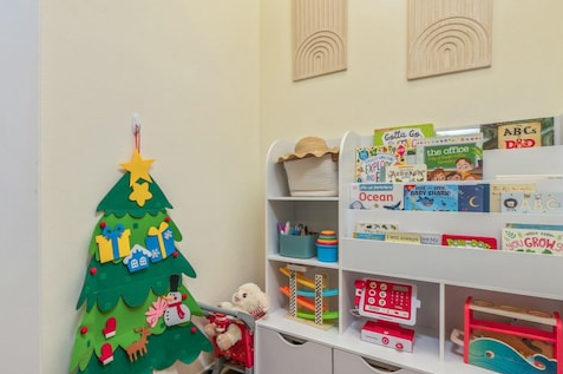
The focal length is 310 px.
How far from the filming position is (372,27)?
5.45 ft

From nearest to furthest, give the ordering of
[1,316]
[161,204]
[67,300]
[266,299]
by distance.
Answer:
1. [1,316]
2. [67,300]
3. [161,204]
4. [266,299]

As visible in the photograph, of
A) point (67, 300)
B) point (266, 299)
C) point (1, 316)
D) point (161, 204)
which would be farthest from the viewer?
point (266, 299)

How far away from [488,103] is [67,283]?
1821 mm

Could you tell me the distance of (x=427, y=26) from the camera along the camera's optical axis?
153 centimetres

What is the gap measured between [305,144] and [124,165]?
82 centimetres

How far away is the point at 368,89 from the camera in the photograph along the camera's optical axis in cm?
167

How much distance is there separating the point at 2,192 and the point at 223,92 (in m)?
1.19

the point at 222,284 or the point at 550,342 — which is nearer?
the point at 550,342

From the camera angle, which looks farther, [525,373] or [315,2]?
[315,2]

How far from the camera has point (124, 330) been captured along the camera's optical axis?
3.77 feet

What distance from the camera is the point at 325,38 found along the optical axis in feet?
5.85

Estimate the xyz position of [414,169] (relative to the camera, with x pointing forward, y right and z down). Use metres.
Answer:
(1.38, 0.57, -0.07)

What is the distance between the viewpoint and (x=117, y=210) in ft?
3.78

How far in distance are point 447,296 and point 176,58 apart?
1.64 metres

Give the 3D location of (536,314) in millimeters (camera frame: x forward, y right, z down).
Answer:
(1155, 916, 462)

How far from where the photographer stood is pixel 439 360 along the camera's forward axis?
1.19 metres

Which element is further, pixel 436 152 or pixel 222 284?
pixel 222 284

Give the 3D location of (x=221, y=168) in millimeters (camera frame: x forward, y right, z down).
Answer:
(1686, -332, -101)

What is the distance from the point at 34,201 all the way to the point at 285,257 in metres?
1.06

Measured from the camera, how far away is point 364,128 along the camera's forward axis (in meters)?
1.67

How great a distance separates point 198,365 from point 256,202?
3.11 feet

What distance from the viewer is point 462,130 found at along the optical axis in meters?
1.45
